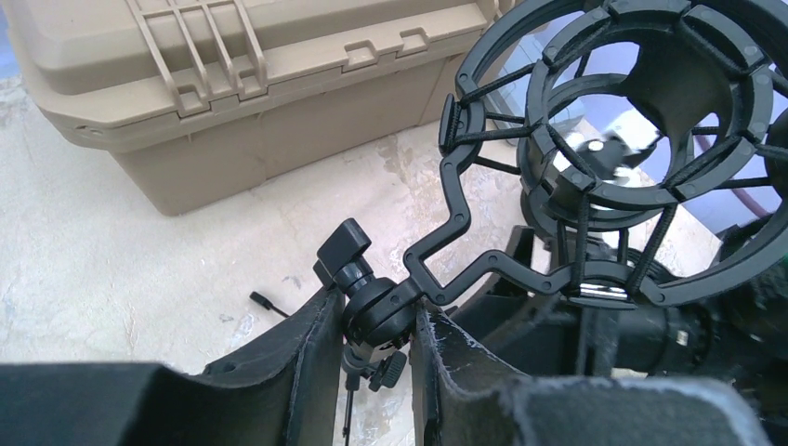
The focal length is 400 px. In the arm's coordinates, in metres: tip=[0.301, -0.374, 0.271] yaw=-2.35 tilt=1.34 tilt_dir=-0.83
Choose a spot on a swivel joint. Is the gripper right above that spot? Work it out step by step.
Swivel joint: at (381, 307)
Spot straight below the gripper: (378, 291)
Gap right in the picture ≈ -0.001 m
Gap up in the picture ≈ -0.011 m
Picture right, in the arm's axes = (cos(yaw), sin(yaw)) = (cos(-2.35), sin(-2.35)) = (-0.703, -0.711)
Picture up, in the arm's axes = (-sin(yaw), cos(yaw)) = (0.711, -0.703)
Move = gap right · picture right + gap up · picture up = -0.001 · (-0.703, -0.711) + (-0.011) · (0.711, -0.703) = (-0.007, 0.008) m
Target = tip + move = (0.301, -0.374) + (-0.007, 0.008) = (0.294, -0.366) m
Length of the move = √((-0.007)² + 0.008²) = 0.011 m
Lined up (within 0.02 m)? 0.011 < 0.02, so yes
